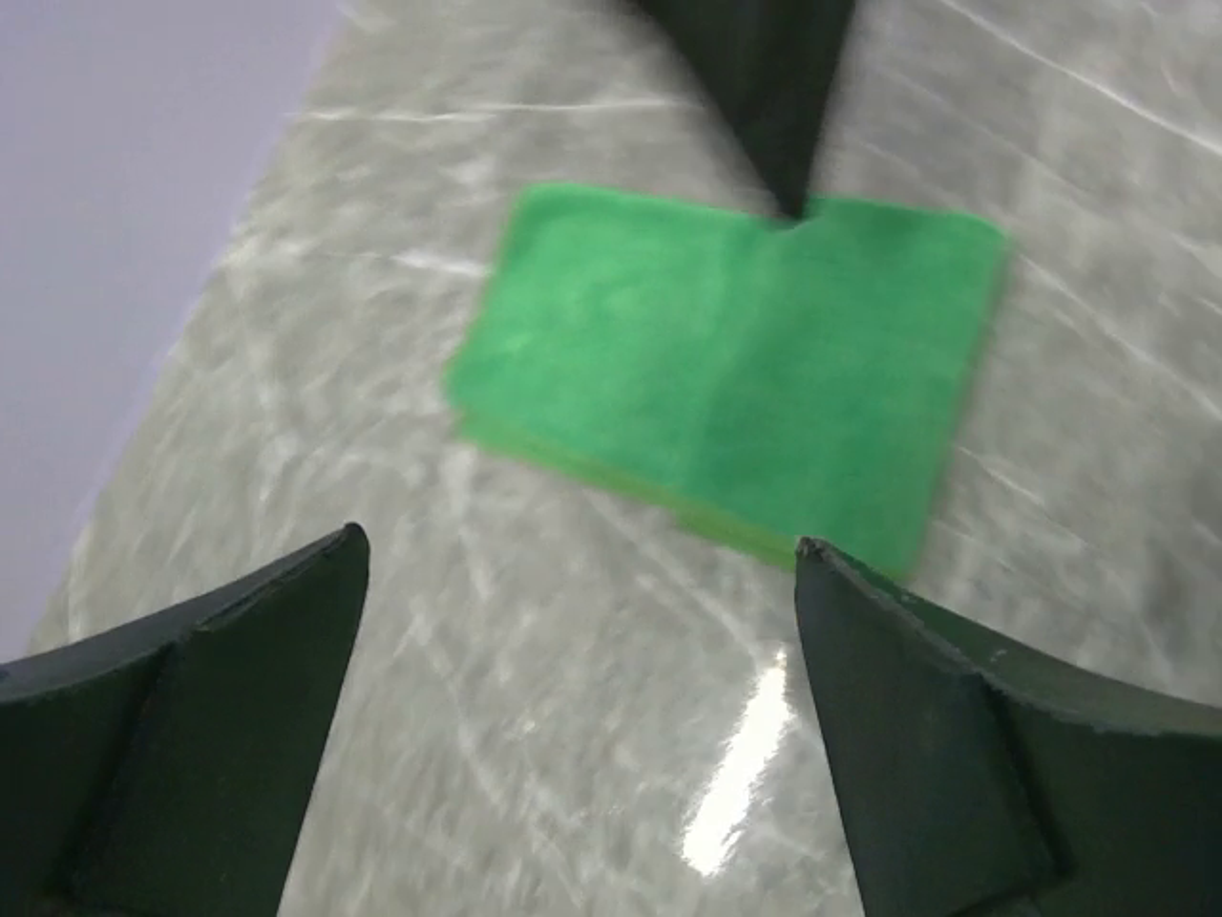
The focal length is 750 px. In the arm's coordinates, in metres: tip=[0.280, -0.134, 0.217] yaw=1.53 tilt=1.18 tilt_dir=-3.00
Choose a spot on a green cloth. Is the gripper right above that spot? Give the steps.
Green cloth: pixel (749, 373)
Spot straight below the gripper: (786, 615)
Offset right in the image ~ -0.011 m
Offset up in the image ~ 0.111 m
Image right, in the arm's axes = (cos(yaw), sin(yaw)) = (cos(1.53), sin(1.53)) = (0.041, 0.999)
Image up, in the arm's axes = (-sin(yaw), cos(yaw)) = (-0.999, 0.041)
Move = offset right * image right + offset up * image up = -0.011 * (0.041, 0.999) + 0.111 * (-0.999, 0.041) = (-0.111, -0.006) m
Goal = tip + move = (0.280, -0.134) + (-0.111, -0.006) = (0.169, -0.140) m
Distance to move = sqrt((-0.111)**2 + (-0.006)**2) = 0.111 m
Lined up (within 0.02 m)? 0.111 >= 0.02, so no
